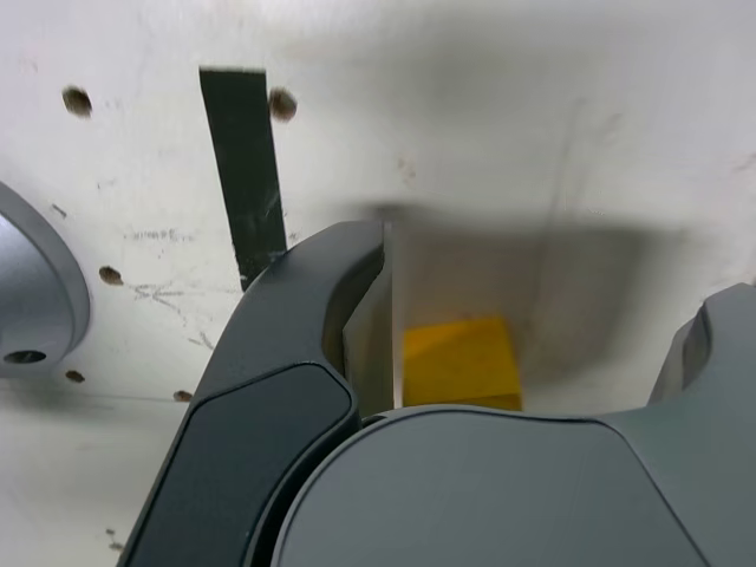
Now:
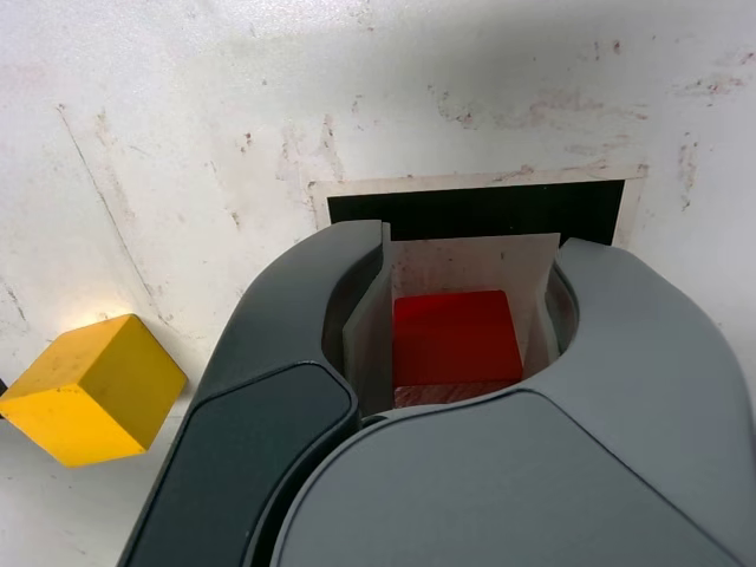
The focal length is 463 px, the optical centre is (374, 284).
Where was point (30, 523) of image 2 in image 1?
hidden
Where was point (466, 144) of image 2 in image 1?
out of view
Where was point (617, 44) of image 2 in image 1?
out of view
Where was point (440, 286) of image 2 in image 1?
out of view
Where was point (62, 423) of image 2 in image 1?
hidden
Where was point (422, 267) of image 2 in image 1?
out of view
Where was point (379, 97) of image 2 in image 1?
out of view
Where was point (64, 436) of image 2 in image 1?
hidden
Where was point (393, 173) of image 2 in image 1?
out of view
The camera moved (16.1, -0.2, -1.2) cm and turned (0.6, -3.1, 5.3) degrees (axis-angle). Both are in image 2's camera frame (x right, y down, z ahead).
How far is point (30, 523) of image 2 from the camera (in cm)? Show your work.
Match in image 1: hidden, so can't triangulate
Depth ~ 29.6 cm
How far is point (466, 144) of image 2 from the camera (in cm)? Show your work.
Match in image 1: out of view, so can't triangulate
Depth ~ 14.4 cm
